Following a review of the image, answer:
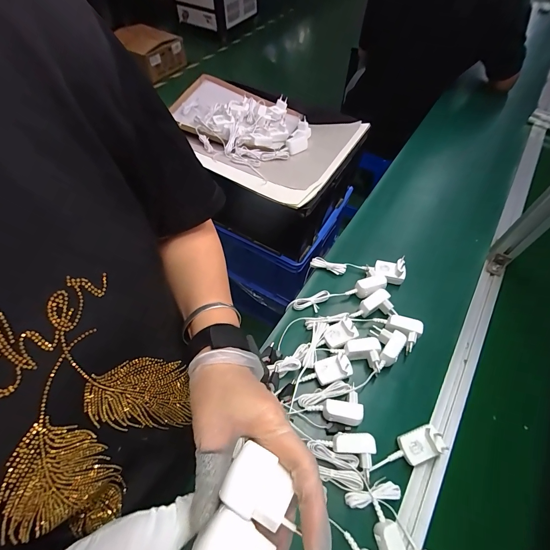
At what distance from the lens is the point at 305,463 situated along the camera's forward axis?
0.195m

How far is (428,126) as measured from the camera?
1070mm

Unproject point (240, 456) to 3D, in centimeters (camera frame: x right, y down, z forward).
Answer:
(-2.3, 12.0, 19.9)

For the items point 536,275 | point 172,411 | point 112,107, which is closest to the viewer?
point 112,107

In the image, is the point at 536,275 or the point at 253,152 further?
the point at 253,152

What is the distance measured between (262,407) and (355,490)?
1.026 ft

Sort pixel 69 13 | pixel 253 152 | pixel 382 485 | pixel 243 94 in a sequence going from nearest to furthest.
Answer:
pixel 69 13
pixel 382 485
pixel 253 152
pixel 243 94

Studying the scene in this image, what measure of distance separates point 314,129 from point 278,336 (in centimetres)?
76.2

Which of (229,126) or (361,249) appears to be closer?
(361,249)

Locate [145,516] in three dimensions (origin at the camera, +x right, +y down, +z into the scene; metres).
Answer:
(-0.091, 0.169, 0.210)

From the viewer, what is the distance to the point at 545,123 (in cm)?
100.0

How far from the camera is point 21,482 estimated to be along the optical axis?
0.568 ft

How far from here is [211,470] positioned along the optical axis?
8.09 inches

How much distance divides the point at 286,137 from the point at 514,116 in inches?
33.15

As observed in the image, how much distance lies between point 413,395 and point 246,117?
0.885 m

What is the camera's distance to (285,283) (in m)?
1.163

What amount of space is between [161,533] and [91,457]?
0.075 metres

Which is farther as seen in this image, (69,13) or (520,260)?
(520,260)

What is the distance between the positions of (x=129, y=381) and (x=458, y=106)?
1352 mm

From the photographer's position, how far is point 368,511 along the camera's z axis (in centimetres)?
42.3

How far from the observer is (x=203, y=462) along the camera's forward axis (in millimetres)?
209

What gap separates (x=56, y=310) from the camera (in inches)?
6.84

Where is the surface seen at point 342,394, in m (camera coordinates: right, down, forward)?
(0.110, 0.195, 0.491)
